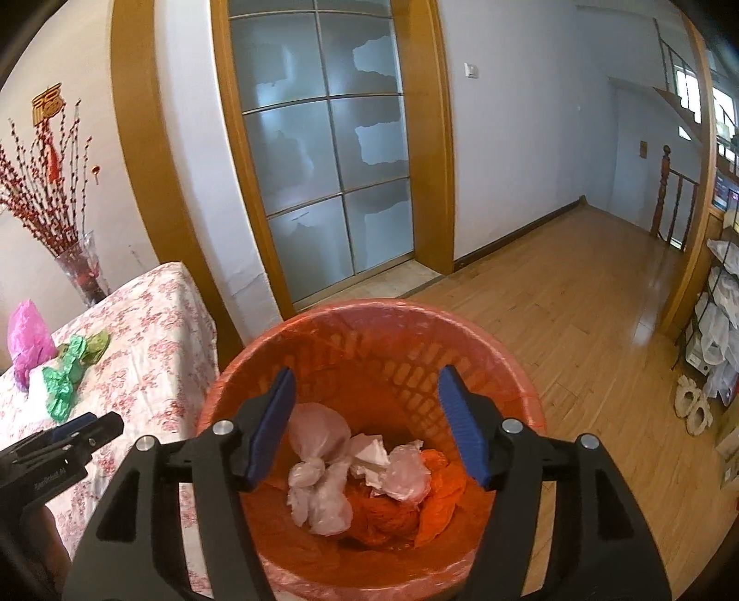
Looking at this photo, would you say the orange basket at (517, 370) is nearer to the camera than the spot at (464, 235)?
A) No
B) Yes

B) Yes

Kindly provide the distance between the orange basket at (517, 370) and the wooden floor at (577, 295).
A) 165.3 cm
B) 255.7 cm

A) 165.3 cm

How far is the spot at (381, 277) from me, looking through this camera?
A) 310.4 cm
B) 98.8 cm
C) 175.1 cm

C) 175.1 cm

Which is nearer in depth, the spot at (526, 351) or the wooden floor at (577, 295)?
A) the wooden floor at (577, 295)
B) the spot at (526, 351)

B) the spot at (526, 351)

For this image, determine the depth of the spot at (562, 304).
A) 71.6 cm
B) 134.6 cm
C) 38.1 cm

B) 134.6 cm

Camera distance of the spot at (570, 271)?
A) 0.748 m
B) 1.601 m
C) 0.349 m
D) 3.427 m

B) 1.601 m

